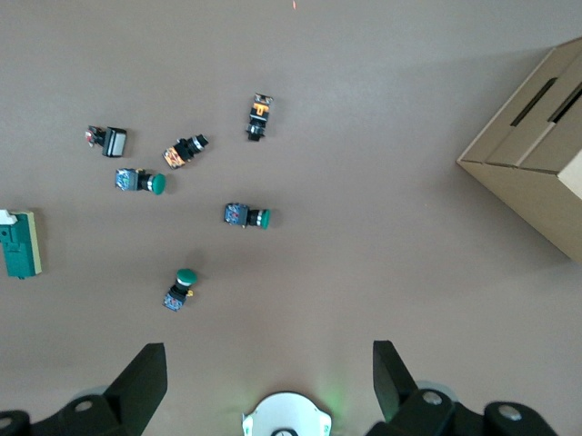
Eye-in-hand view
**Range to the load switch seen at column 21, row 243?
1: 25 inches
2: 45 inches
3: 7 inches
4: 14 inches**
1

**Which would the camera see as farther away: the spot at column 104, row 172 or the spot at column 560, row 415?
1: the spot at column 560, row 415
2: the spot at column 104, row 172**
1

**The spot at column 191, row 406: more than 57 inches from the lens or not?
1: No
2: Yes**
1

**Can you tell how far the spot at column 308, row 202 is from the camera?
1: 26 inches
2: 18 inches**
1

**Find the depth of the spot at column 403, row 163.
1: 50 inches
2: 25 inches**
2

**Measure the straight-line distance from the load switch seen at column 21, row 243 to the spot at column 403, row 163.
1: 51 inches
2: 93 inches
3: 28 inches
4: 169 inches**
3

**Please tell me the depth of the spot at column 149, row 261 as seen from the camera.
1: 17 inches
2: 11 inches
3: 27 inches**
3

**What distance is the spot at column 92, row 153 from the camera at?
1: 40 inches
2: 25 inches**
2

